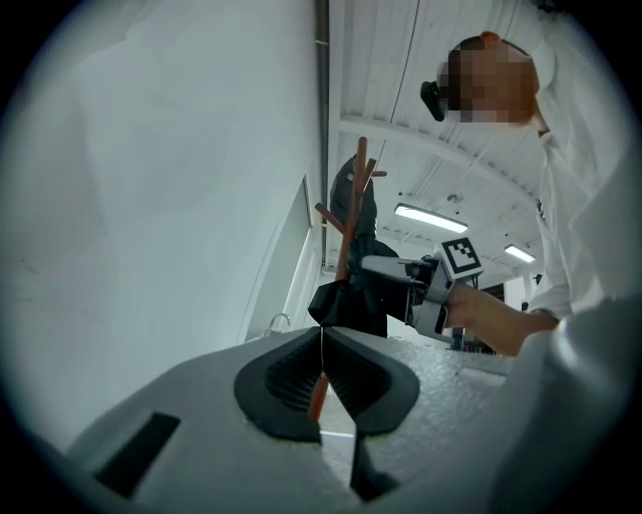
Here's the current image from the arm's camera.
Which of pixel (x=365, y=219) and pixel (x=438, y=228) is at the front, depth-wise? Pixel (x=365, y=219) is closer to the camera.
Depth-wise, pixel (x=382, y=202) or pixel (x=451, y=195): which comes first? Pixel (x=451, y=195) is nearer.
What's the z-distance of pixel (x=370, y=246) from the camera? 0.9 feet from the camera.
